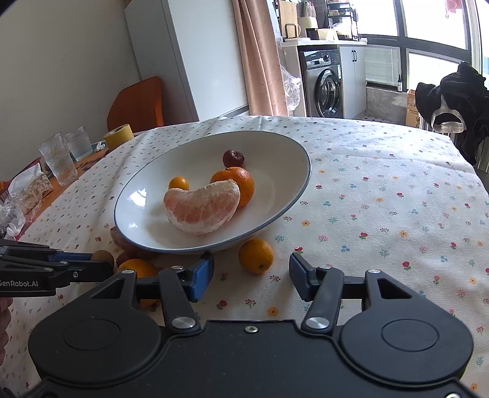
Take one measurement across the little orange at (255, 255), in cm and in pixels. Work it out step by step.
Real size ≈ 2.5 cm
Opposite edges: (243, 268), (268, 244)
Apparent size = √((268 - 243)² + (268 - 244)²) = 35 px
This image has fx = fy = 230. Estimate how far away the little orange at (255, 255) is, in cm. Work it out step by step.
Distance = focal length × real size / apparent size = 230 × 2.5 / 35 = 16.4 cm
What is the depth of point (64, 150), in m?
0.405
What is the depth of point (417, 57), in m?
1.544
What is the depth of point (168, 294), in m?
0.071
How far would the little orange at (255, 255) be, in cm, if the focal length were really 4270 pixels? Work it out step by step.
Distance = focal length × real size / apparent size = 4270 × 2.5 / 35 = 305.0 cm
